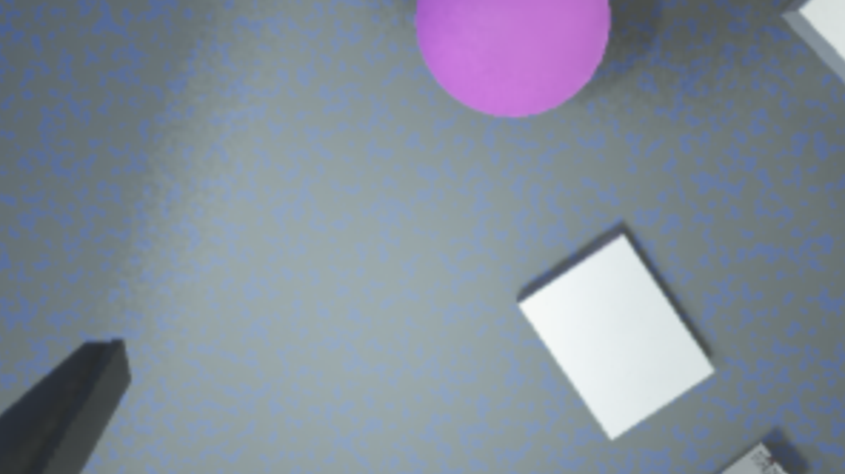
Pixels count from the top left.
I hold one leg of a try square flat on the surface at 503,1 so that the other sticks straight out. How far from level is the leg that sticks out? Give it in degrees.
80 deg
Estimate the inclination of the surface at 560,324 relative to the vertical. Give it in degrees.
90 deg
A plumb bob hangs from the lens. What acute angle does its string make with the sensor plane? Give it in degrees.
81 deg
